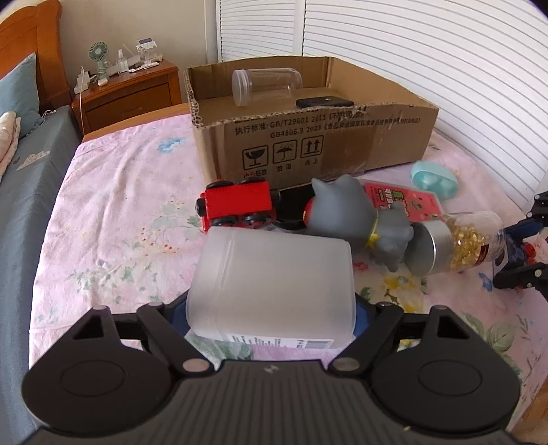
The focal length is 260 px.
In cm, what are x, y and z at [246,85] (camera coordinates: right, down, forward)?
(-3.2, -18.9, 29.4)

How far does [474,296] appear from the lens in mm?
153

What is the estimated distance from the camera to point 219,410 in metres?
0.043

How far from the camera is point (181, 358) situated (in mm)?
61

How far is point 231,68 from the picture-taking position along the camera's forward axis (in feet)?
1.089

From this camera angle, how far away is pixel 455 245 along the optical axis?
0.141 metres

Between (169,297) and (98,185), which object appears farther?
(98,185)

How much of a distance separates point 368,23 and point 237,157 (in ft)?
1.876

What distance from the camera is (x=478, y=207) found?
0.219 metres

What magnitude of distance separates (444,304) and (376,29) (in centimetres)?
60.5

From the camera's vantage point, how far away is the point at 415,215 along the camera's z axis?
19.7cm

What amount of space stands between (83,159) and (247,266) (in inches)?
12.46

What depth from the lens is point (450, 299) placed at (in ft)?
0.506

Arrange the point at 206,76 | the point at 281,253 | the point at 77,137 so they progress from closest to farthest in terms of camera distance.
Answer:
the point at 281,253
the point at 206,76
the point at 77,137

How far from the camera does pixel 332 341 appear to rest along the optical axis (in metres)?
0.110

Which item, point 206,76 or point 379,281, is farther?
point 206,76

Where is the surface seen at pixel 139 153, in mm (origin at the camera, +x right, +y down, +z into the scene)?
(-162, -93, 275)

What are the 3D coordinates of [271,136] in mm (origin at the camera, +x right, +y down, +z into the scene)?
(0, -68, 178)

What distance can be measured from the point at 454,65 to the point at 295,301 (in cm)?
54.3

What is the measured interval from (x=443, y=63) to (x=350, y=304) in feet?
1.758

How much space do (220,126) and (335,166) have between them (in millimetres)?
114

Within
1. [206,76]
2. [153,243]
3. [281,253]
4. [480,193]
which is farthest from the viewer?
[206,76]

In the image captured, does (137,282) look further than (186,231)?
No
